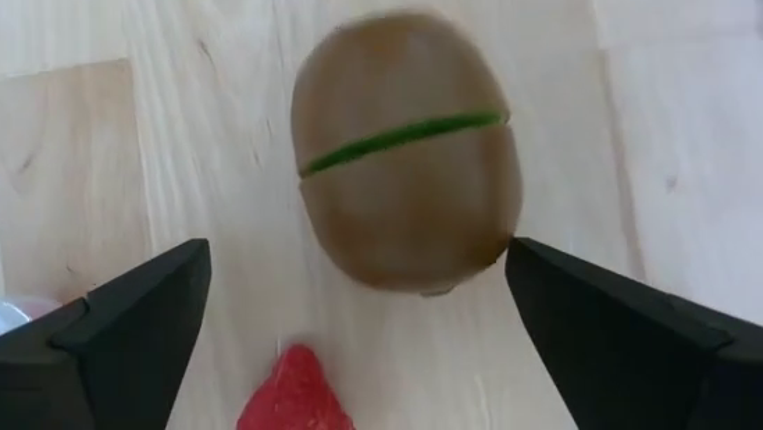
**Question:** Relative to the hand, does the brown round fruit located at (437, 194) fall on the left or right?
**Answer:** right

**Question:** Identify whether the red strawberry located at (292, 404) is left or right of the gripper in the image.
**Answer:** left

